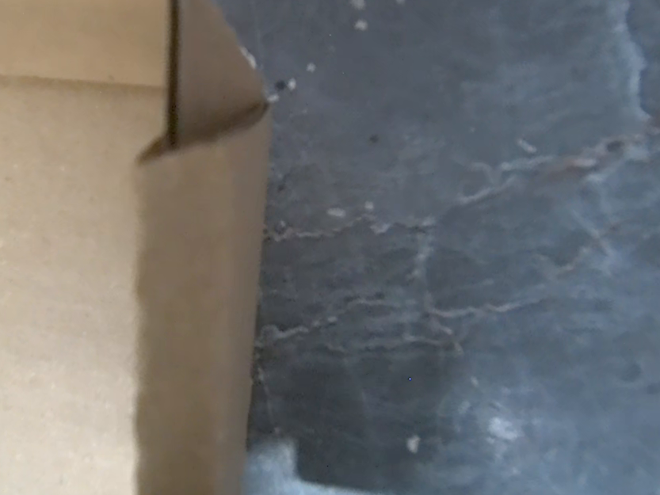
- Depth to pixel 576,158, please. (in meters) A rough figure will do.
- 0.09m.
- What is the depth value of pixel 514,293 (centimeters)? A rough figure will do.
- 10cm.
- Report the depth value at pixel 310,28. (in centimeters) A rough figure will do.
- 9cm.
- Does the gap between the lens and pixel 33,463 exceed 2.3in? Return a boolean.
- True
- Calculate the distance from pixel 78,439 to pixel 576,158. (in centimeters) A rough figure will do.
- 10cm.
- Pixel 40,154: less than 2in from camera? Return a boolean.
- False
